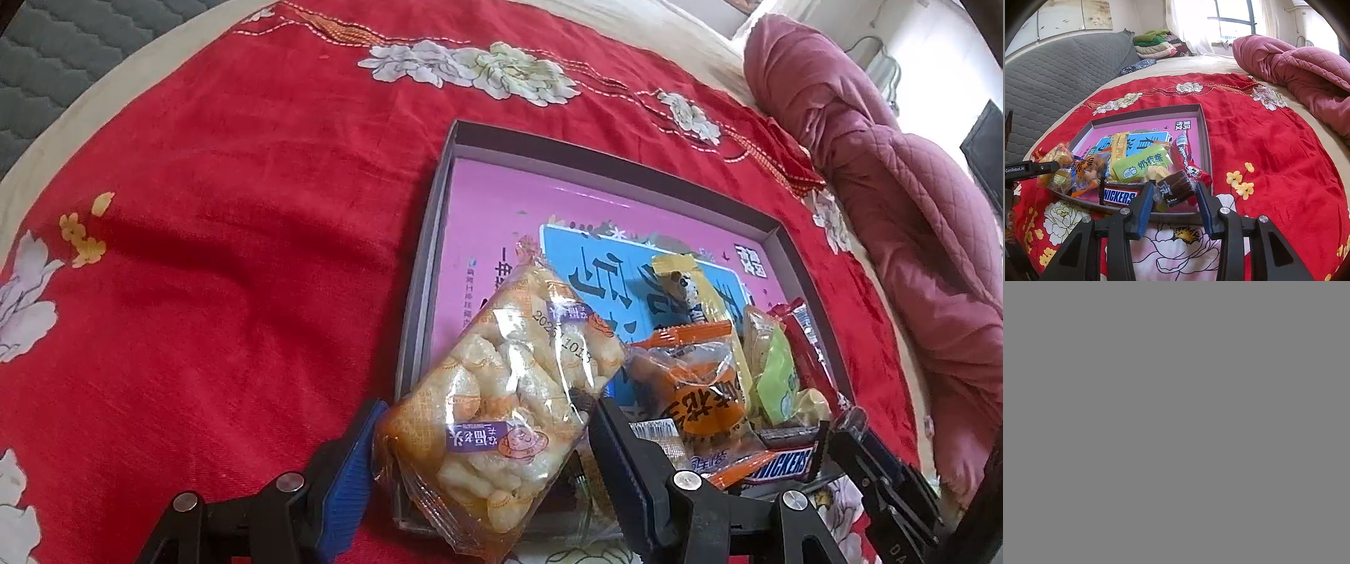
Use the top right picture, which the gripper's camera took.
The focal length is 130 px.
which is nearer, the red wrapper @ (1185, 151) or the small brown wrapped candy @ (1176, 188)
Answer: small brown wrapped candy
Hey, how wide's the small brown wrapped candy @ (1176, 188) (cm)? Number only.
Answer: 3.1
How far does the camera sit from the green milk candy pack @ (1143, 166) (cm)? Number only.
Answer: 16.2
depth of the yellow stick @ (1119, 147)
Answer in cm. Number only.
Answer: 19.5
